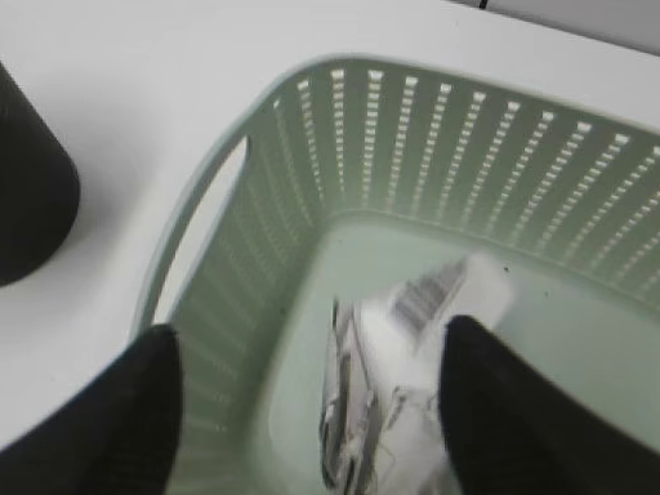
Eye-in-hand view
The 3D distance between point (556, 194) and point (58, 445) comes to 19.0 cm.
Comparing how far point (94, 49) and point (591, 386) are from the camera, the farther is point (94, 49).
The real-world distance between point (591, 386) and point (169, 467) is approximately 18.7 cm.
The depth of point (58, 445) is 7.8 cm.
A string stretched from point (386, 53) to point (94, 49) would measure 13.3 cm.
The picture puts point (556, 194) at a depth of 22.5 cm.
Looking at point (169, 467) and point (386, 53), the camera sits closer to point (169, 467).
